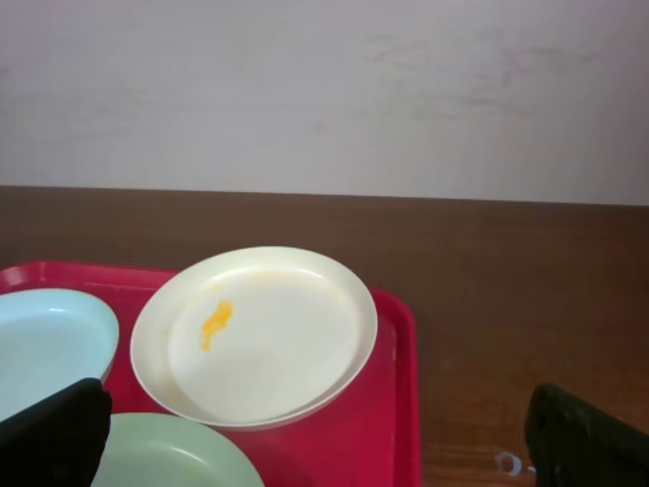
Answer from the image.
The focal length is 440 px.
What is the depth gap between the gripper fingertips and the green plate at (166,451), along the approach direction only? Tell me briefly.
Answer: About 118 millimeters, forward only.
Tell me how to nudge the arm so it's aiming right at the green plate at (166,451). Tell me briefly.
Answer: Move the gripper 92 millimeters left and 157 millimeters down.
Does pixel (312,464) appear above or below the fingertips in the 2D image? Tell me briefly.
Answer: In the 2D image, pixel (312,464) is below the fingertips.
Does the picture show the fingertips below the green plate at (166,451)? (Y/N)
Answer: N.
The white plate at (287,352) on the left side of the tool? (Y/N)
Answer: Y
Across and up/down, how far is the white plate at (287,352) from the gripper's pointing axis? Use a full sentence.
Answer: It's 23 millimeters left and 151 millimeters down in the gripper's frame.
